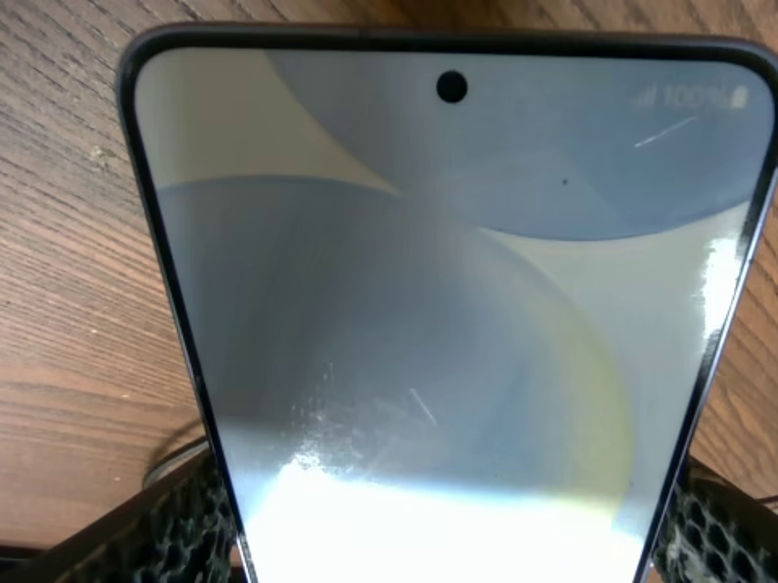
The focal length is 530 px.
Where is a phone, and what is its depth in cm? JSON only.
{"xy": [457, 209], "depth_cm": 6.2}
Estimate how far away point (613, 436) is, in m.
0.08
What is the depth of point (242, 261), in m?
0.07
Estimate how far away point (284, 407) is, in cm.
7.7
